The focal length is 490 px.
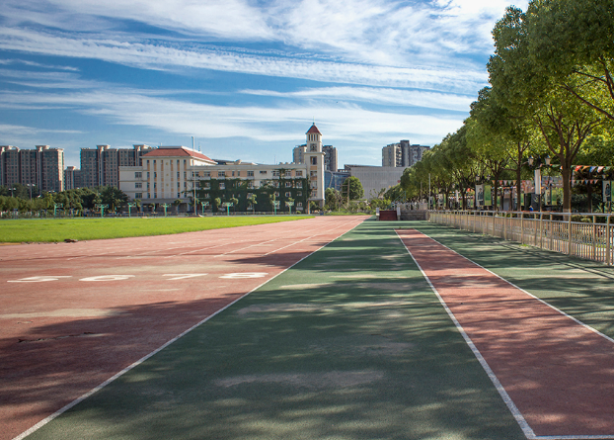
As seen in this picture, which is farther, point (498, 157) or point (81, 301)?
point (498, 157)

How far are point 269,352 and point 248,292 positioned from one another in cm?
441

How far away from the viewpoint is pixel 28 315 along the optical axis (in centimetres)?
840

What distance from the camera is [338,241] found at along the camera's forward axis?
25812mm

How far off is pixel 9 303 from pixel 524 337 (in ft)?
30.2

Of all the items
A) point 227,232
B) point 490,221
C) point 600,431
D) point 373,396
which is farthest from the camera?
point 227,232

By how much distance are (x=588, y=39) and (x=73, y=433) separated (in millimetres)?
17350

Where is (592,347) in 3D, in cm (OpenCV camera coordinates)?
(351, 156, 605)

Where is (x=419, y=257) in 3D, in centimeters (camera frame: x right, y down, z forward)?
(389, 130, 1714)

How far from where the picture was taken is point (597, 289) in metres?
10.2

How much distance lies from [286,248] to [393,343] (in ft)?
51.5

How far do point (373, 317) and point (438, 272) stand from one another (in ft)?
19.5

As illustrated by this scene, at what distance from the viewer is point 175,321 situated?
7.77 metres

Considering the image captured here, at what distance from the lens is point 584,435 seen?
12.4ft

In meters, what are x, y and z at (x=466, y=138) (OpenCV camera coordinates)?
(13.29, -6.75, 41.12)

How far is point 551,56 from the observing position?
55.0 ft

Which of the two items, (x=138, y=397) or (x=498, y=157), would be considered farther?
(x=498, y=157)

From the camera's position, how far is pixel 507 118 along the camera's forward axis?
1006 inches

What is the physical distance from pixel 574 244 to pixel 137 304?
14186mm

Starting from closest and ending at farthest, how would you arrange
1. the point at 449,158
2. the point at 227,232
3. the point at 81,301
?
1. the point at 81,301
2. the point at 227,232
3. the point at 449,158

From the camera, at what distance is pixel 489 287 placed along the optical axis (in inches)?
420

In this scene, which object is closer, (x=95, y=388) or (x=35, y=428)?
(x=35, y=428)

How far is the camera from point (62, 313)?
27.9ft
